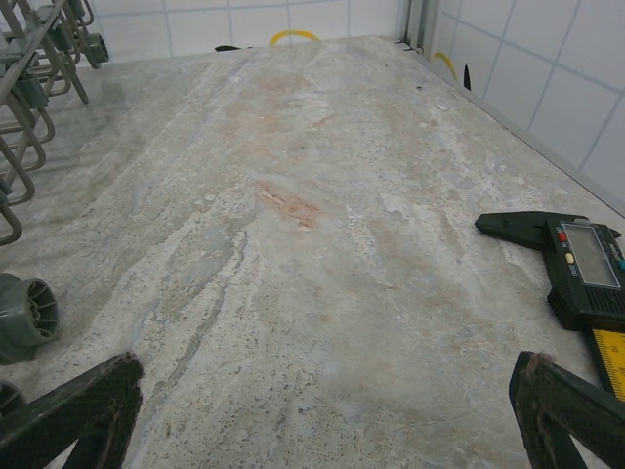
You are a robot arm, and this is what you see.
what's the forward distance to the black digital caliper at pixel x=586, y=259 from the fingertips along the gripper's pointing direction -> Around 8.3 cm.
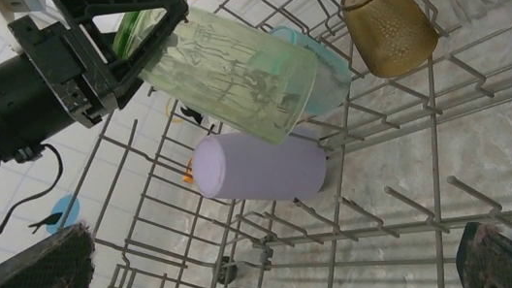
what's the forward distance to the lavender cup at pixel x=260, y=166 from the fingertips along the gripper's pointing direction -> Around 23.9 cm.
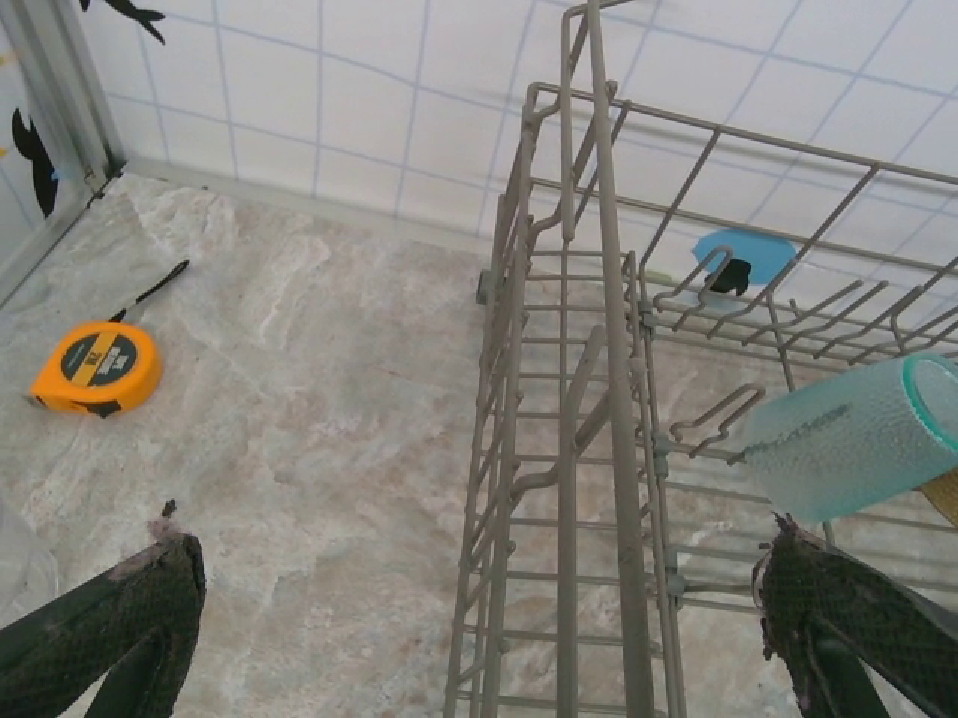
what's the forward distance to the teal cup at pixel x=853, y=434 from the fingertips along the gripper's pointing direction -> Around 17.6 cm.
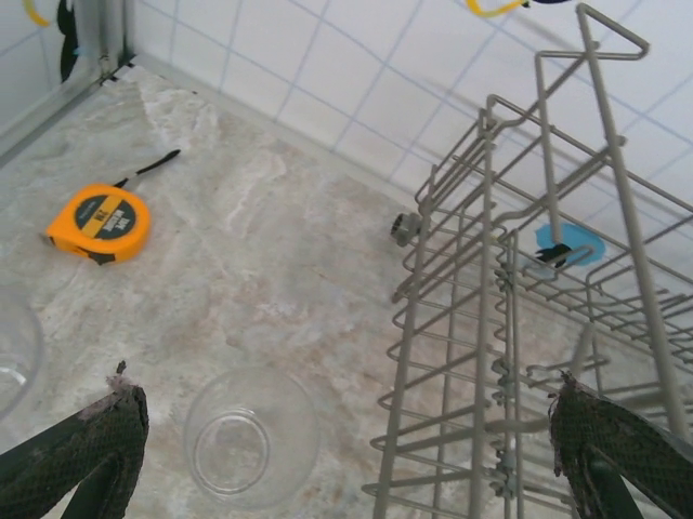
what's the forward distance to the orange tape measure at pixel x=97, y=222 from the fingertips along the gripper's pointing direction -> Around 21.8 cm.
